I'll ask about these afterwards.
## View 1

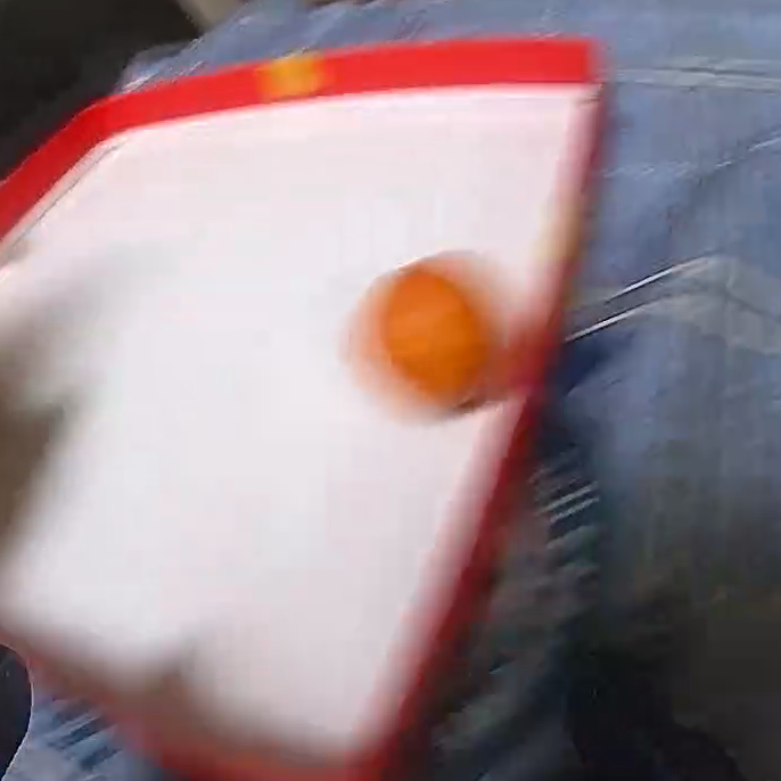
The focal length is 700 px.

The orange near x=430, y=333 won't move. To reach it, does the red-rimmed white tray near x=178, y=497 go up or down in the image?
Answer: Up.
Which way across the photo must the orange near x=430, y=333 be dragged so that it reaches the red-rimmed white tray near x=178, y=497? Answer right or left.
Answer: Left.
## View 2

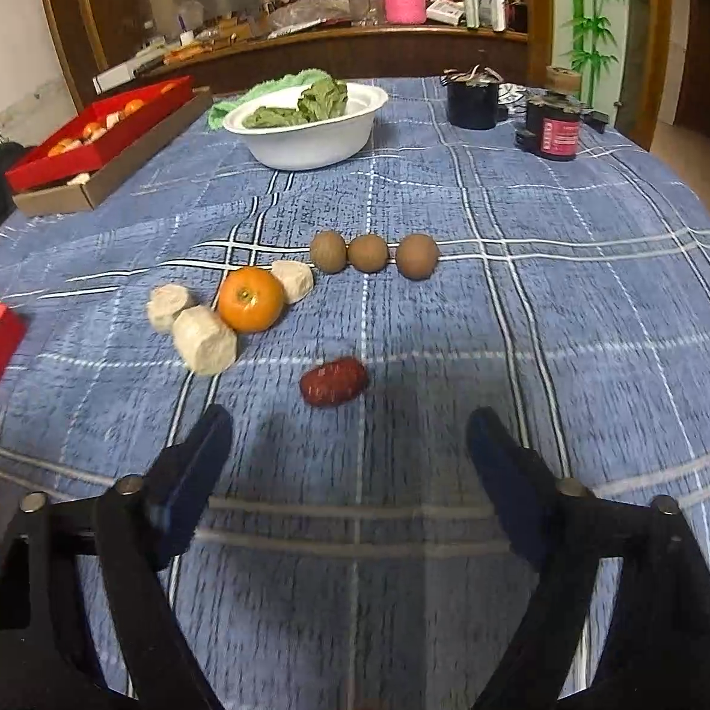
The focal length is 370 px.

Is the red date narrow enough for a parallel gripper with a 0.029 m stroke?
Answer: Yes.
